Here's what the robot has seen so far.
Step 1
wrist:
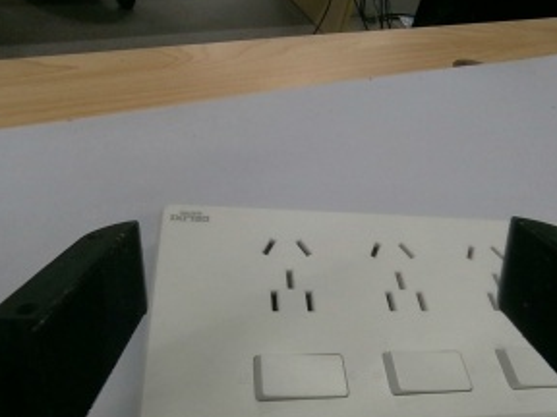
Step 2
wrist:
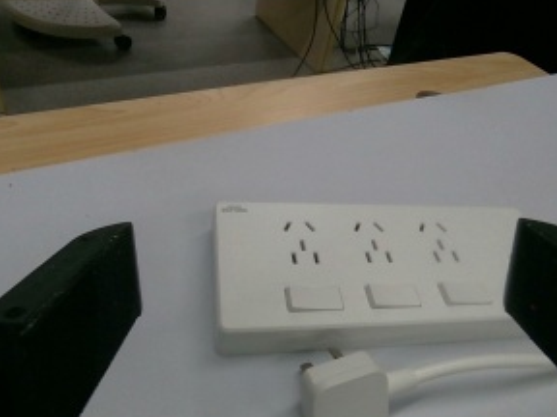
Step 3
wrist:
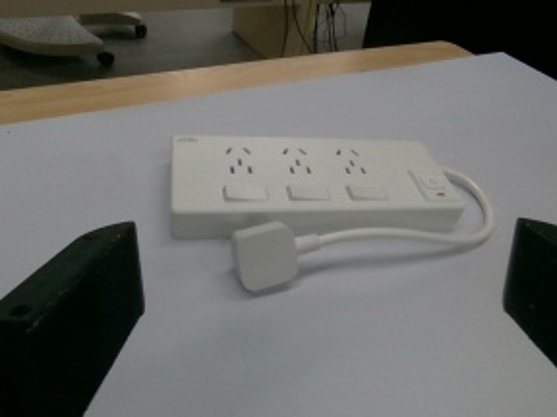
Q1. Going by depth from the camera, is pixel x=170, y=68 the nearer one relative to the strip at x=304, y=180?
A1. No

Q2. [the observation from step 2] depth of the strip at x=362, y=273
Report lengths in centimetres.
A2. About 23.3 centimetres

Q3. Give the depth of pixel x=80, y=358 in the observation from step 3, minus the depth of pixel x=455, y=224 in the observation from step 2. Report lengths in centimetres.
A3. -20.2 centimetres

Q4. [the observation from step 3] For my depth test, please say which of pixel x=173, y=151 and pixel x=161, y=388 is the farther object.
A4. Pixel x=173, y=151

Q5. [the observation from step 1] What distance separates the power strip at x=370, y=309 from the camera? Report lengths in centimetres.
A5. About 15.3 centimetres

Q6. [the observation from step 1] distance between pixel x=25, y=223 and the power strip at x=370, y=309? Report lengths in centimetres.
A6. About 14.8 centimetres

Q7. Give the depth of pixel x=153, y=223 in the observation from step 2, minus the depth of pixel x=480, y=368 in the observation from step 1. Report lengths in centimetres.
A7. 12.1 centimetres

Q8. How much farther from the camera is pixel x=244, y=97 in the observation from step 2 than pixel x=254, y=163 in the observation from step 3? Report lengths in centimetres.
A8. 11.5 centimetres

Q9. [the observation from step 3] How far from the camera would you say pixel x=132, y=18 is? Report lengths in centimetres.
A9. About 199.4 centimetres

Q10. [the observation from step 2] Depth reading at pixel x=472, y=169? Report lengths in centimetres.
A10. About 36.6 centimetres

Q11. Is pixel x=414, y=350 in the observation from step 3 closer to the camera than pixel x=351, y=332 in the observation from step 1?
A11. No

